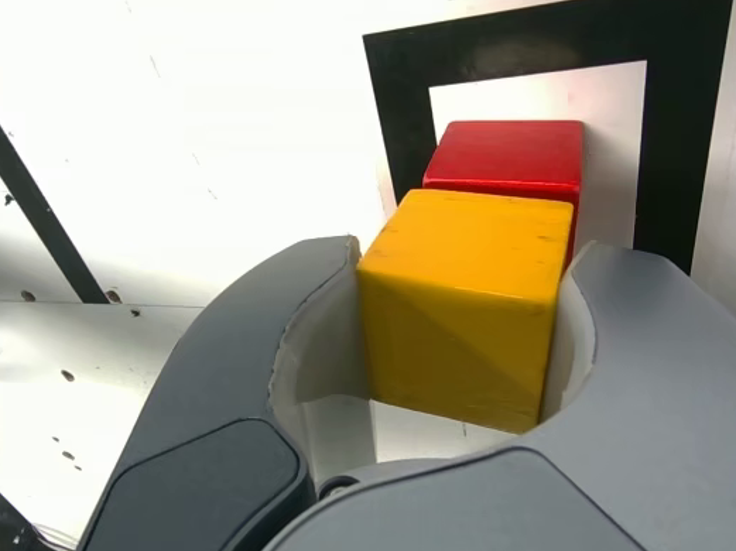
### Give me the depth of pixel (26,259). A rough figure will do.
Roughly 29 cm

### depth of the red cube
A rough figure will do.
Roughly 15 cm

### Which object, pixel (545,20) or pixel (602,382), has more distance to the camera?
Pixel (545,20)

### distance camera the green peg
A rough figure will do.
Not visible

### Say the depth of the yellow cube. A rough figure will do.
Roughly 10 cm

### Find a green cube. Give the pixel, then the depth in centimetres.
Green cube not found

